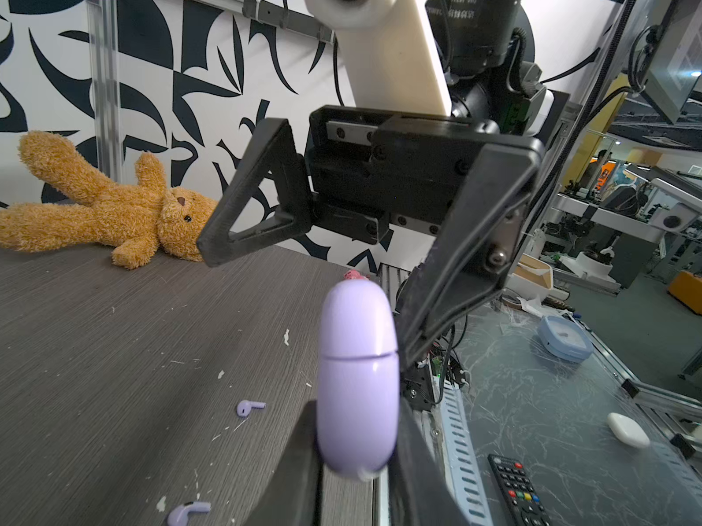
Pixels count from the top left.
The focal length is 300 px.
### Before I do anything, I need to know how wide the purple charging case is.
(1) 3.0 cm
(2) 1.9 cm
2

